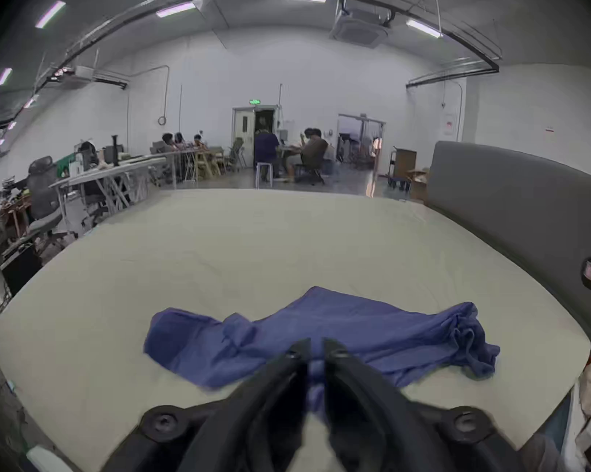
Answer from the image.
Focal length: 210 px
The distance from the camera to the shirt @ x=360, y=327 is 32 cm.
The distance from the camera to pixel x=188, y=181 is 438 cm.
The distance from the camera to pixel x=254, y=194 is 120 cm.
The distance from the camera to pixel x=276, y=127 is 616 cm.
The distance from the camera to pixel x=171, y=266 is 49 cm.
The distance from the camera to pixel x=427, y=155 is 654 cm.
